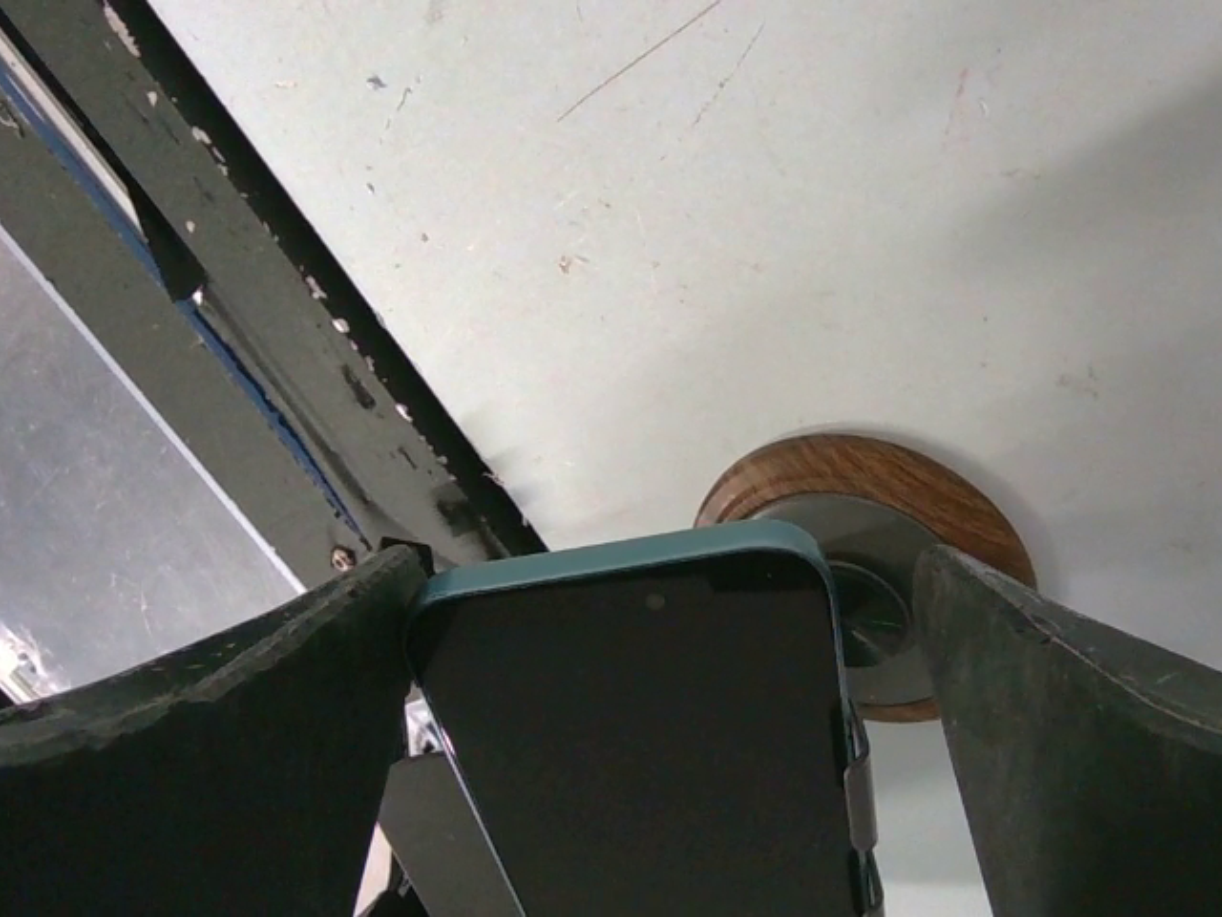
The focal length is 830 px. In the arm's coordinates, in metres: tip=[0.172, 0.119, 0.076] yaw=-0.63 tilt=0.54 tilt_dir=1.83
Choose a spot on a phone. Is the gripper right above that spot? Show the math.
Phone: at (627, 667)
Where the gripper would land: (667, 558)
Error right in the picture ≈ -0.002 m
Error up in the picture ≈ -0.015 m
Picture right, in the arm's axes = (cos(yaw), sin(yaw)) = (cos(-0.63), sin(-0.63)) = (0.808, -0.589)
Picture up, in the arm's axes = (-sin(yaw), cos(yaw)) = (0.589, 0.808)
Move = error right × picture right + error up × picture up = -0.002 × (0.808, -0.589) + (-0.015) × (0.589, 0.808) = (-0.010, -0.011) m
Target = tip + move = (0.172, 0.119) + (-0.010, -0.011) = (0.162, 0.108) m
Length of the move = √((-0.010)² + (-0.011)²) = 0.015 m
Lined up (within 0.02 m)? 0.015 < 0.02, so yes
